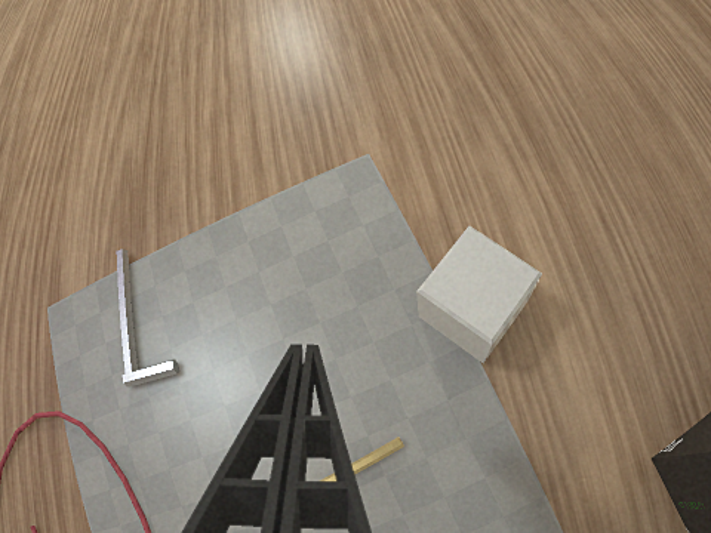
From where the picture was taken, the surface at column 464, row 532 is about 18.2 centimetres away.
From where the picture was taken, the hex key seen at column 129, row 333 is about 23.4 centimetres away.
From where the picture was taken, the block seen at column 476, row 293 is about 18.5 centimetres away.
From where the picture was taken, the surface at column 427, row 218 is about 24.3 centimetres away.
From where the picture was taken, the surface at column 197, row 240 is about 25.7 centimetres away.
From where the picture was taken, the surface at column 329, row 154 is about 26.8 centimetres away.
